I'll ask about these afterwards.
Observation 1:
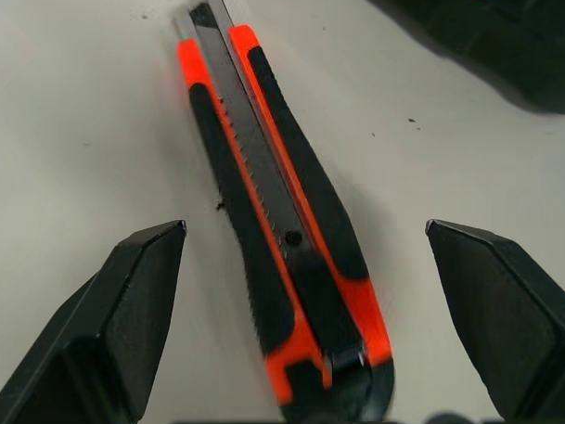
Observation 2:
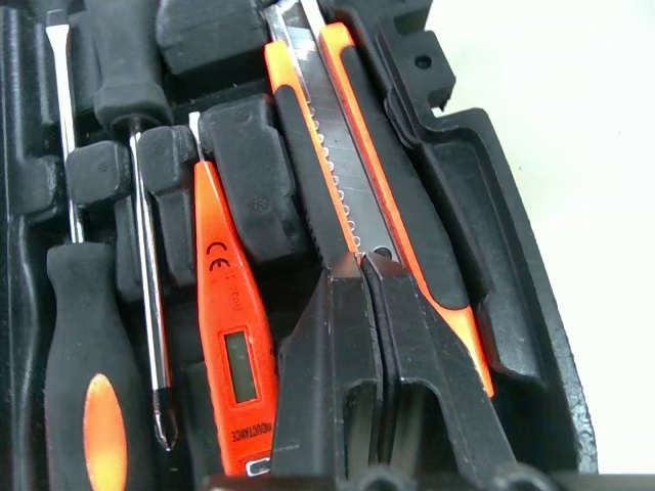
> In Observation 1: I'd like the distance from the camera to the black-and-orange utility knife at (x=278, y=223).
About 10.8cm.
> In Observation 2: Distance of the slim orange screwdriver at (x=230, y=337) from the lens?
About 10.4cm.
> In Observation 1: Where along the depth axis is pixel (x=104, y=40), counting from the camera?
About 12.9cm.
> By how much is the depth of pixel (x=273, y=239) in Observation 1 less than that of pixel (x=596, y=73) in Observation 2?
2.8cm.
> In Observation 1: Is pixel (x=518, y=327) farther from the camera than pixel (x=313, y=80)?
No.
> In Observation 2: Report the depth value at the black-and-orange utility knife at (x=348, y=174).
About 11.6cm.
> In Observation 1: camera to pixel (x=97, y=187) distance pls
About 11.7cm.
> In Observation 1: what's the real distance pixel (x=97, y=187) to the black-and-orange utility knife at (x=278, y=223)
About 6.0cm.
